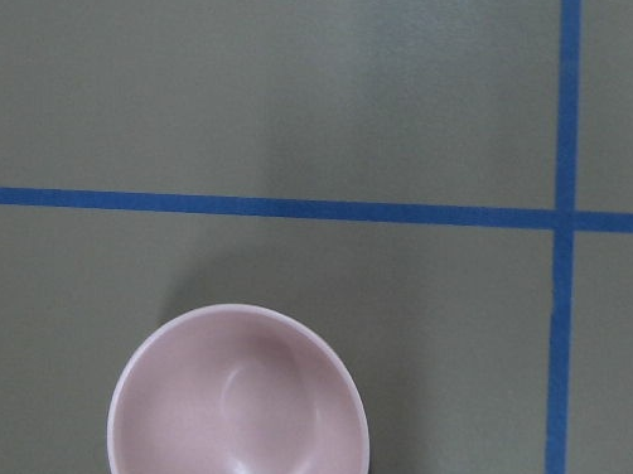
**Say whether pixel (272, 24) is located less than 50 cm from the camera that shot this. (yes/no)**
yes

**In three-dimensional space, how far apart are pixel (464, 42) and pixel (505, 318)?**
14.8 cm

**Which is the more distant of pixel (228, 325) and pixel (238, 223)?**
pixel (238, 223)

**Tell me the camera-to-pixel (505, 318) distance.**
30.0 cm

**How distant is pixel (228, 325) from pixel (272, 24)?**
16.9 cm

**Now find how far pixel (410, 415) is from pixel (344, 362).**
4.4 cm

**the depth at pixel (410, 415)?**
30.7 cm

